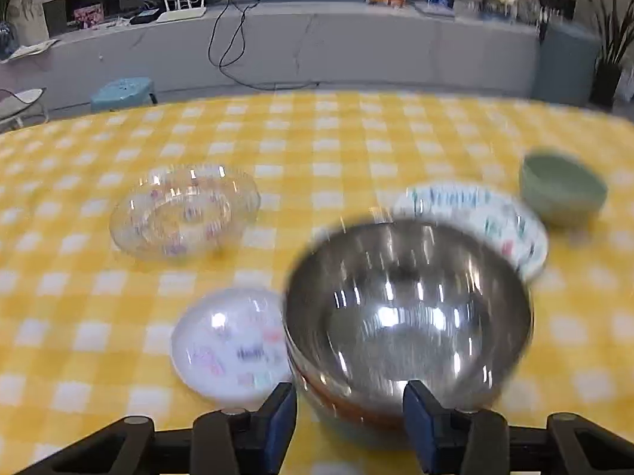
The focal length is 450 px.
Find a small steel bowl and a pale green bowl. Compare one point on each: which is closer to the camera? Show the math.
Small steel bowl: pixel (394, 303), depth ~ 24.7 cm
Pale green bowl: pixel (566, 206), depth ~ 37.5 cm
Comparison: 24.7 < 37.5
Closer to the camera: small steel bowl
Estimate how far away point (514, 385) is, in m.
0.292
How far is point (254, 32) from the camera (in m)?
1.469
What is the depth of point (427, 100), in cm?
61.6
